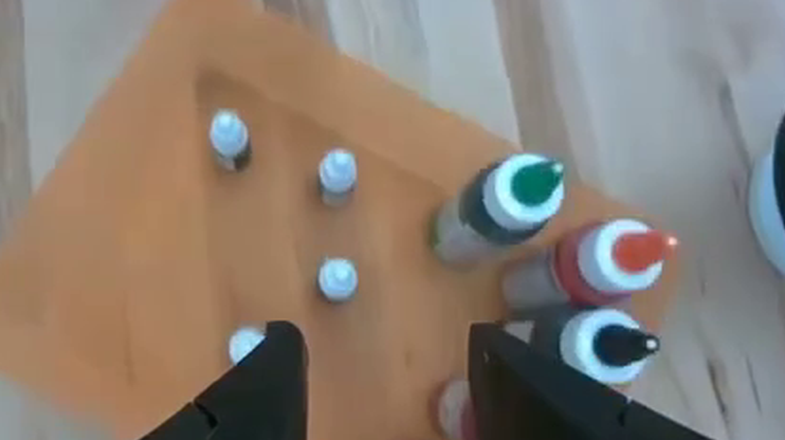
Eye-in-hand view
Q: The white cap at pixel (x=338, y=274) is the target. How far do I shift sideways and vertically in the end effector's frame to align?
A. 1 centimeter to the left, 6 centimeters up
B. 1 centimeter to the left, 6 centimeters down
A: B. 1 centimeter to the left, 6 centimeters down
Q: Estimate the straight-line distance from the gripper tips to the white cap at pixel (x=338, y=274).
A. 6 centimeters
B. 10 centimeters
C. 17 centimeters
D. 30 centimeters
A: C. 17 centimeters
